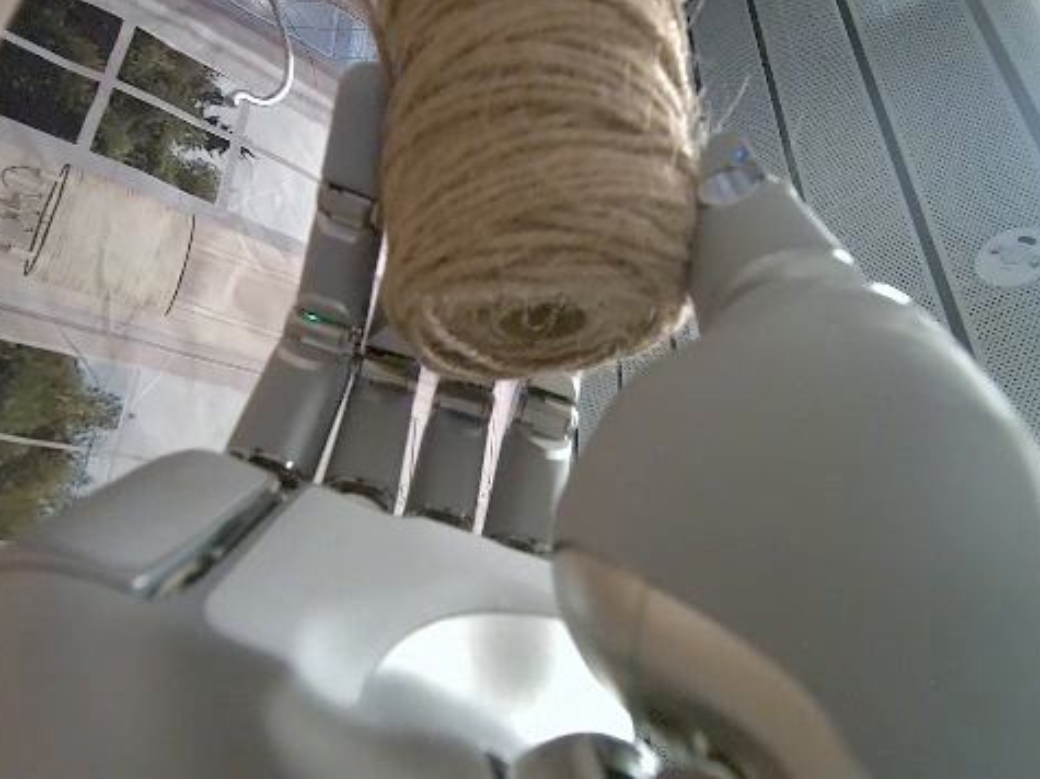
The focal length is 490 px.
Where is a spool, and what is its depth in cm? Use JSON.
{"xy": [541, 143], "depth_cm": 8.0}
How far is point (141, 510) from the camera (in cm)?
6.6
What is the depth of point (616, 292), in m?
0.08
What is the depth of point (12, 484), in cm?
38.5
